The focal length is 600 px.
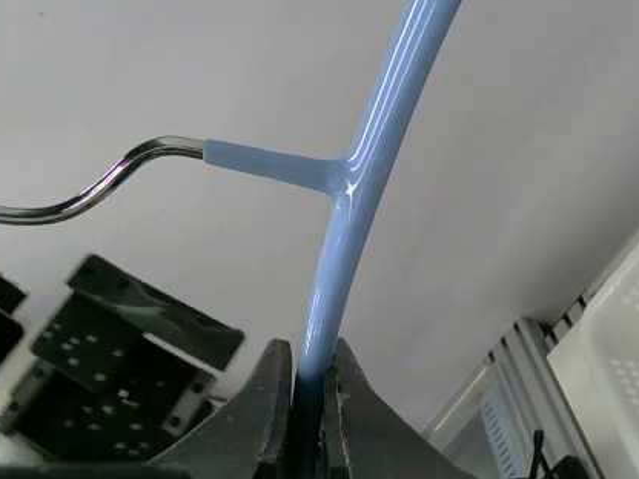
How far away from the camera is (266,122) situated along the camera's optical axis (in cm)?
61.5

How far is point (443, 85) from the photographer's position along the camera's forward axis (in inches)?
23.62

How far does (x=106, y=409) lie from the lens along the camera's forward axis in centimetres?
29.1

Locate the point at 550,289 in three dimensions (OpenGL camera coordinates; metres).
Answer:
(0.292, -0.063, -0.754)

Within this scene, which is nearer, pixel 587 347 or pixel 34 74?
pixel 587 347

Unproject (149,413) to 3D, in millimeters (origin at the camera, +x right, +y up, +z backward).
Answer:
(-84, -86, -294)

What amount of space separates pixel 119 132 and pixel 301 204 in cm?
20.4

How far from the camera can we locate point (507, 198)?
677mm

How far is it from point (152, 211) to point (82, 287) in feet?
1.227

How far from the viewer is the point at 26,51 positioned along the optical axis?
1.865 feet

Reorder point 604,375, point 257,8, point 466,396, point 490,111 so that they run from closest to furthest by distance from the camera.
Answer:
point 604,375, point 257,8, point 490,111, point 466,396

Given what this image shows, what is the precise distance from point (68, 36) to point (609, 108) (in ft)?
1.761

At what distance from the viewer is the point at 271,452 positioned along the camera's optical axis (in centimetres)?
7.9

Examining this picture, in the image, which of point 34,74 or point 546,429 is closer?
point 34,74

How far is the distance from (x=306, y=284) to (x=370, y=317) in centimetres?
10.0

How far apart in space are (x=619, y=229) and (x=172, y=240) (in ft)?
1.714

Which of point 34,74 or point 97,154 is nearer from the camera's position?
point 34,74

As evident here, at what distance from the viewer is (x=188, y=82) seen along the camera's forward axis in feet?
1.934

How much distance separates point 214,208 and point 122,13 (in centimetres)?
21.5

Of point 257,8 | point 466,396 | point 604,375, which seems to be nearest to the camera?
point 604,375

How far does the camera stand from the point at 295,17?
55.9 cm

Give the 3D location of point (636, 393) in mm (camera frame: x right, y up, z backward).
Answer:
(248, -121, -461)

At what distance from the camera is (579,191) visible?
67.5 centimetres
